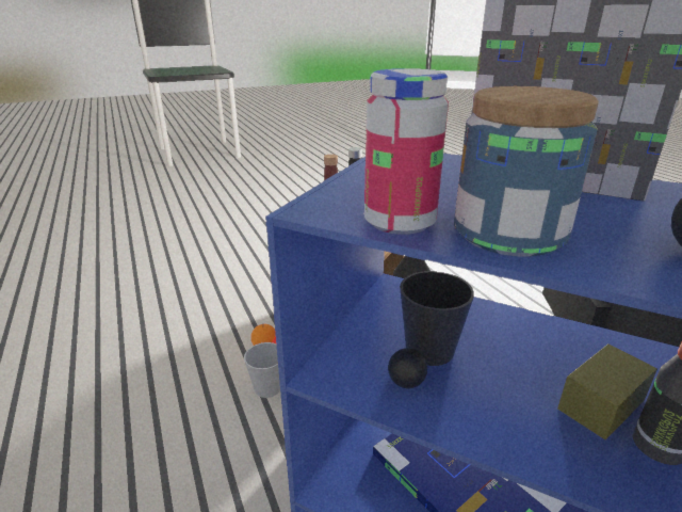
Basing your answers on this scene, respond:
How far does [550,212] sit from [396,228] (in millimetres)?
111

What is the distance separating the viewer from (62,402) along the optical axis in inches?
39.72

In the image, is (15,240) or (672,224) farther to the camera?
(15,240)

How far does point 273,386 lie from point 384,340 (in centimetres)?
51.8

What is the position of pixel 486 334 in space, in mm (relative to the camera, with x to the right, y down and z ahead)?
(181, 97, 574)

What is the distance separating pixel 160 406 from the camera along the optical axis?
0.997 meters

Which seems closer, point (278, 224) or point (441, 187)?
point (278, 224)

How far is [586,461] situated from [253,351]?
745mm

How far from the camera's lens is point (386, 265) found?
1.256m

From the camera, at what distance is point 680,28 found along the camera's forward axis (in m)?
0.372

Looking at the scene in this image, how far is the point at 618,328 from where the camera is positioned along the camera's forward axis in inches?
31.86

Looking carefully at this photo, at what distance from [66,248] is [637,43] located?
178.5 cm

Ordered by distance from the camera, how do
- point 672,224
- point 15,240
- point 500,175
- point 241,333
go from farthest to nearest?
point 15,240 → point 241,333 → point 672,224 → point 500,175

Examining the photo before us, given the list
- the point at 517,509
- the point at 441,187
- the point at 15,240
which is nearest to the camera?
the point at 441,187

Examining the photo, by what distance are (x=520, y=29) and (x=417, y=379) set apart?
349 millimetres

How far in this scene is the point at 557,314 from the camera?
1070mm

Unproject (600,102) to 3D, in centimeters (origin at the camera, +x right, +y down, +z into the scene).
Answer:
(23.6, -13.9, 41.9)

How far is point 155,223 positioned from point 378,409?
1.618 meters

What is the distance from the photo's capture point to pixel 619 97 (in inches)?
16.16

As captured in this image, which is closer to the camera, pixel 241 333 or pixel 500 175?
pixel 500 175

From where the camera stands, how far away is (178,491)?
2.699 ft

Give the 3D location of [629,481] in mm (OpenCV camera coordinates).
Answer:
(247, 193, 395)

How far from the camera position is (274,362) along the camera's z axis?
1.052 m
